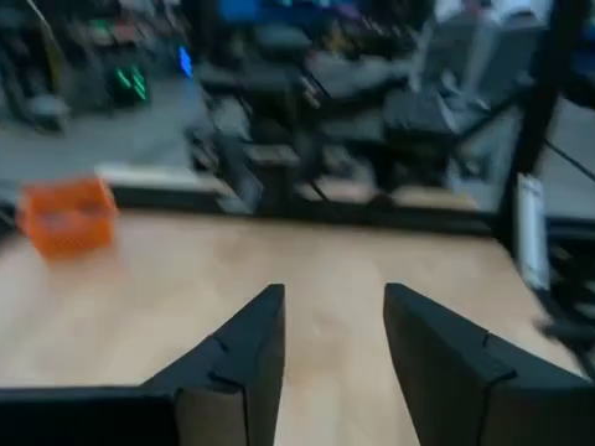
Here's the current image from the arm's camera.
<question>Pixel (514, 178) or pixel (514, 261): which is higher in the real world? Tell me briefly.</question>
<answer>It's pixel (514, 178).</answer>
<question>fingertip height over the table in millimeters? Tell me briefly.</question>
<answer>The drop is 246 mm.</answer>
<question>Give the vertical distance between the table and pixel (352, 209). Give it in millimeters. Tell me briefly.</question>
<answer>It's 19 mm up.</answer>
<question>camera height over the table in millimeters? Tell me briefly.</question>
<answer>It's 317 mm up.</answer>
